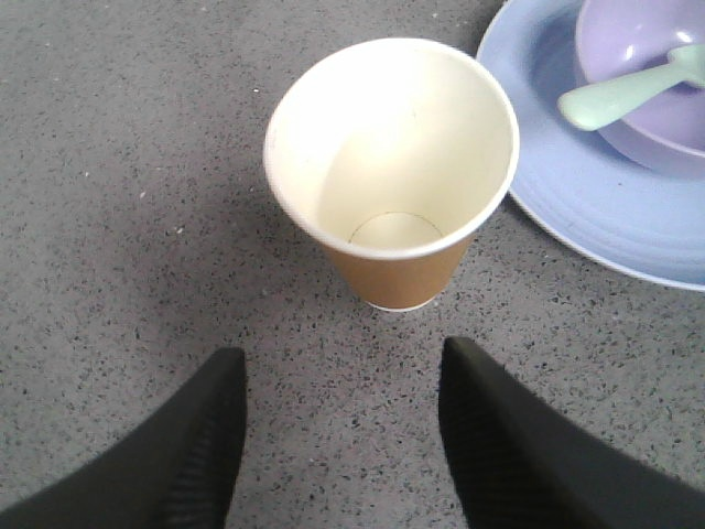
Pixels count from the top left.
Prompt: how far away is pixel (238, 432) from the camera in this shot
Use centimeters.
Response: 11.0 centimeters, roughly.

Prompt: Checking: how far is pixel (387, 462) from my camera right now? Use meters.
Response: It's roughly 0.272 meters from the lens.

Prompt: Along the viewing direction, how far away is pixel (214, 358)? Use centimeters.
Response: 10.4 centimeters or so.

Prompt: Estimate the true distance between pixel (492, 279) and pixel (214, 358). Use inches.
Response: I get 8.8 inches.

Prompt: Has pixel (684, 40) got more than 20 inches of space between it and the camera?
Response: nope

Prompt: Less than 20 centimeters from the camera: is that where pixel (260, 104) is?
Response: nope

